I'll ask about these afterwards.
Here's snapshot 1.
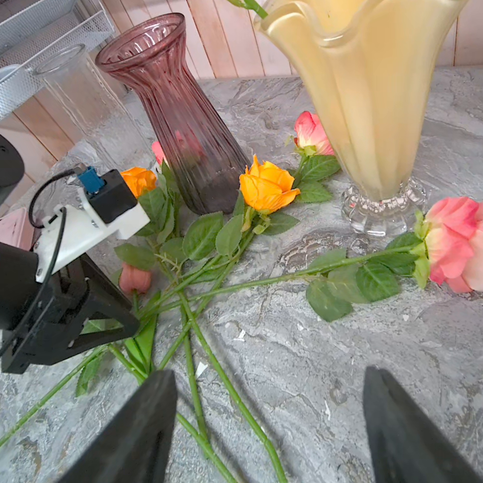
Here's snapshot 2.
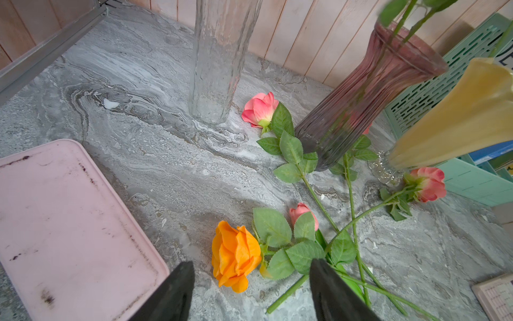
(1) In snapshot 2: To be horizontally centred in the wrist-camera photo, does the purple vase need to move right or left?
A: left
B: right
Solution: A: left
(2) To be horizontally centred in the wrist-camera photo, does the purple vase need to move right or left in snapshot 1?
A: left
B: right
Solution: B: right
